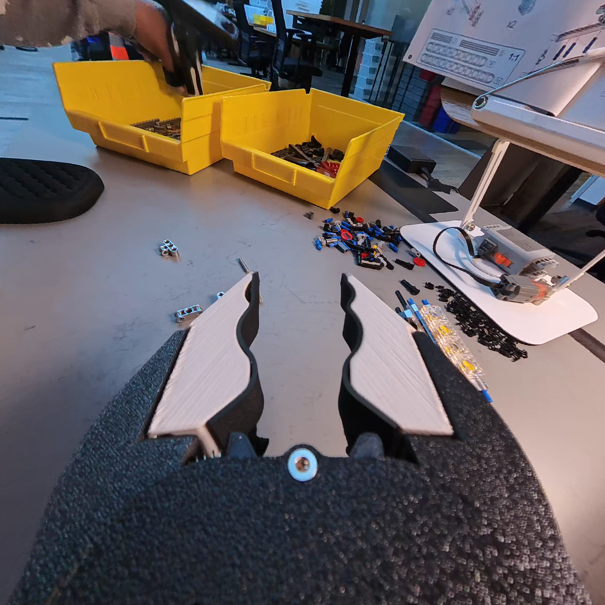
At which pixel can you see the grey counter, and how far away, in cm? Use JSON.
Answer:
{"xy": [98, 294], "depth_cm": 22.8}

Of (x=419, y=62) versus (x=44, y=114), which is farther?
(x=44, y=114)

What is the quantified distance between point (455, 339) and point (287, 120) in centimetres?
52.7

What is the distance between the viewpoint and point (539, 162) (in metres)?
1.891

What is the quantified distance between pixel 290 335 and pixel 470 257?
11.12 inches

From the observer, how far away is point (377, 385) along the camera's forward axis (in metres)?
0.073

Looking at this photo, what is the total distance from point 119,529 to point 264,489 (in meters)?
0.025

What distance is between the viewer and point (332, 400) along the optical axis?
0.636ft

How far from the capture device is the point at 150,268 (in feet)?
0.850

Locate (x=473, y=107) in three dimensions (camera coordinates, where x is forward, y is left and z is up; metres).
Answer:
(0.263, -0.177, 0.202)

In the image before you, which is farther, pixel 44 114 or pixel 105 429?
pixel 44 114

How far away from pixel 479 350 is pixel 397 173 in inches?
18.21

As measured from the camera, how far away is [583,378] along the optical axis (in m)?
0.244

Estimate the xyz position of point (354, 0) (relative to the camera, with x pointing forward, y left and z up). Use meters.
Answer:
(4.628, -0.956, 5.500)

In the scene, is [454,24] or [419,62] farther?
[419,62]

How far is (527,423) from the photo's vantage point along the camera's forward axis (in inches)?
8.04

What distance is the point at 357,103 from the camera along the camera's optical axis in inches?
20.54

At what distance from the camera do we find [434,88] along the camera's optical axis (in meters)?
4.107
